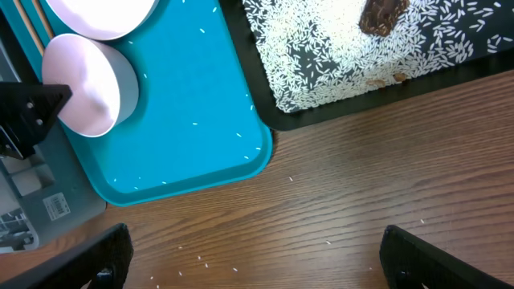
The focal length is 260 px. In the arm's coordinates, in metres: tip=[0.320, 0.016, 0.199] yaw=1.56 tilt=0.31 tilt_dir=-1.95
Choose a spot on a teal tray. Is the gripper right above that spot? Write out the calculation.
Teal tray: at (191, 144)
Where the gripper would land: (309, 122)
Error right in the image ≈ -0.148 m
Error up in the image ≈ -0.043 m
Image right, in the arm's axes = (cos(yaw), sin(yaw)) = (cos(1.56), sin(1.56)) = (0.011, 1.000)
Image up, in the arm's axes = (-sin(yaw), cos(yaw)) = (-1.000, 0.011)
Move = error right * image right + error up * image up = -0.148 * (0.011, 1.000) + (-0.043) * (-1.000, 0.011) = (0.041, -0.148) m
New position = tip + move = (0.320, 0.016) + (0.041, -0.148) = (0.361, -0.132) m
Length of the move = sqrt(0.041^2 + (-0.148)^2) = 0.154 m
Lined up (within 0.02 m)? 0.154 >= 0.02, so no
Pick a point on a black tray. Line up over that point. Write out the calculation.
Black tray: at (483, 67)
Where the gripper would land: (309, 122)
Error right in the image ≈ 0.138 m
Error up in the image ≈ 0.055 m
Image right, in the arm's axes = (cos(yaw), sin(yaw)) = (cos(1.56), sin(1.56)) = (0.011, 1.000)
Image up, in the arm's axes = (-sin(yaw), cos(yaw)) = (-1.000, 0.011)
Move = error right * image right + error up * image up = 0.138 * (0.011, 1.000) + 0.055 * (-1.000, 0.011) = (-0.053, 0.139) m
New position = tip + move = (0.320, 0.016) + (-0.053, 0.139) = (0.267, 0.155) m
Length of the move = sqrt((-0.053)^2 + 0.139^2) = 0.149 m
Lined up to begin with (within 0.02 m)? 0.149 >= 0.02, so no
